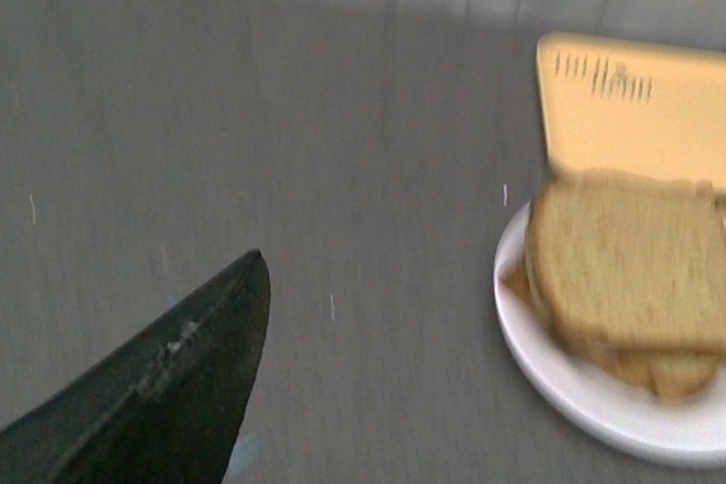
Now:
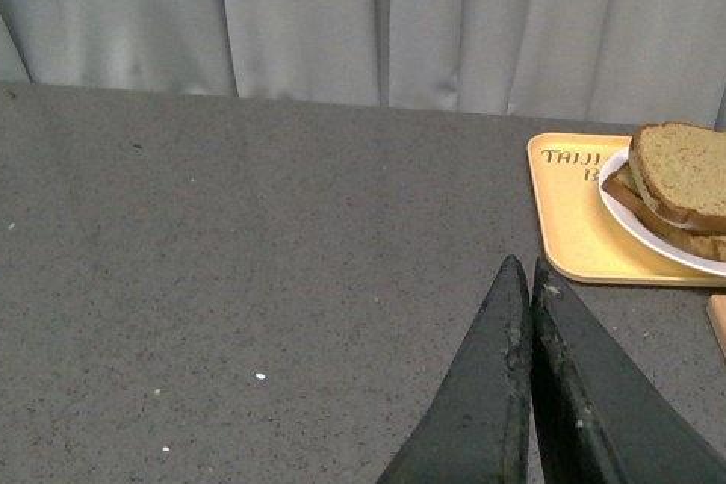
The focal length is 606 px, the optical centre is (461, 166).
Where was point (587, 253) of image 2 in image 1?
[593, 152]
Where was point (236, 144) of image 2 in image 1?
[241, 28]
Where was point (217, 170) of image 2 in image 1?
[221, 53]
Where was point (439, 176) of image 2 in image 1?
[446, 73]
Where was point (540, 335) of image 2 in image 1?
on the gripper
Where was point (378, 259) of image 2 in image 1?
[382, 150]
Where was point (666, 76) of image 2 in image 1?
out of view
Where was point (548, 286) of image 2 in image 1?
on the gripper
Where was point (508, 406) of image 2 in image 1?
on the gripper
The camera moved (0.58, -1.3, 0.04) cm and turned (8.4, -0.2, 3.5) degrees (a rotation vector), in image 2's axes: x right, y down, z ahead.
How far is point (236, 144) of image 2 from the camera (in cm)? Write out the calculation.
Match in image 1: (241, 28)
Lens distortion: small
Corrected for the turn = (241, 28) rotated by (-8.4, 0.2, -3.5) degrees = (243, 132)
Disparity in y = 132 - 144 = -12 px
Pixels from centre = 132 - 166 = -34 px
Depth = (focal length * move down - pixels from centre * move ahead) / disparity = (606 * (-1.3) - (-34) * 0.04) / (-12) = (-787.8 - (-1.36)) / (-12) = -786.44 / (-12) = 65.5 cm
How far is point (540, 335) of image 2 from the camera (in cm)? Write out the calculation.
Match in image 1: it moves with the camera, so can't triangulate
Depth by eye ~ 8.2 cm
